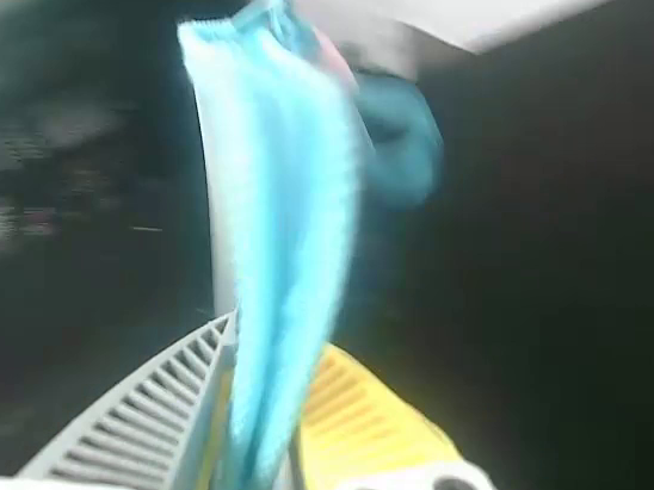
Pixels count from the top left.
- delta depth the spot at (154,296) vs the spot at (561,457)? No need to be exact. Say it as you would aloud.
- One hundred fifty-five millimetres.
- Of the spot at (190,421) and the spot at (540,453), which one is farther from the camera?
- The spot at (540,453).
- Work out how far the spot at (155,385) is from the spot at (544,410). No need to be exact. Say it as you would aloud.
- Two hundred fifty-seven millimetres.
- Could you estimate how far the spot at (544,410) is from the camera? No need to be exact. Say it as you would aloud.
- Two hundred ninety-eight millimetres.
